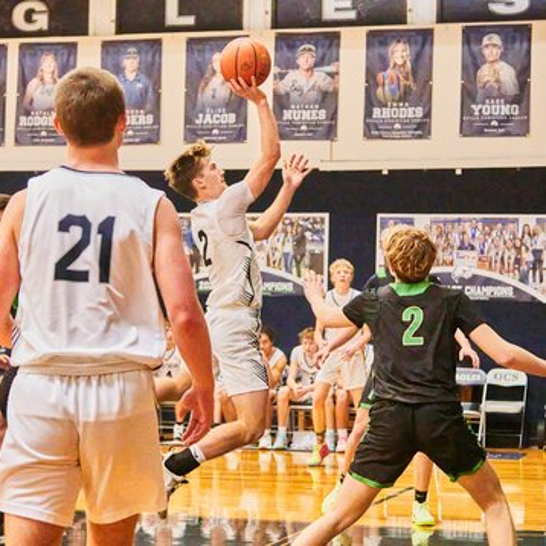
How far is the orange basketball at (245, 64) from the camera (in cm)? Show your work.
Endpoints: (219, 61), (271, 61)
True span: about 30.1 cm
Apparent span = 271 - 219 = 52 px
Focal length: about 1270 px
Depth = focal length * true span / apparent span = 1270 * 30.1 / 52 = 735.1 cm
